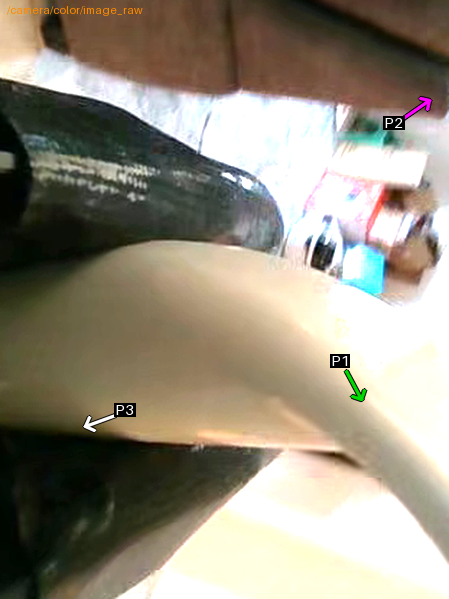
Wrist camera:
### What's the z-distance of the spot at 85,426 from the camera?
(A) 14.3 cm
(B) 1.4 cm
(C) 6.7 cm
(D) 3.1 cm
(C)

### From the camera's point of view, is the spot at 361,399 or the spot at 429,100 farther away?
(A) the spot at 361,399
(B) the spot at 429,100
(B)

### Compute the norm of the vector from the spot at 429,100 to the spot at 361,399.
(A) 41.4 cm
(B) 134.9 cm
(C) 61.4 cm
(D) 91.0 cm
(D)

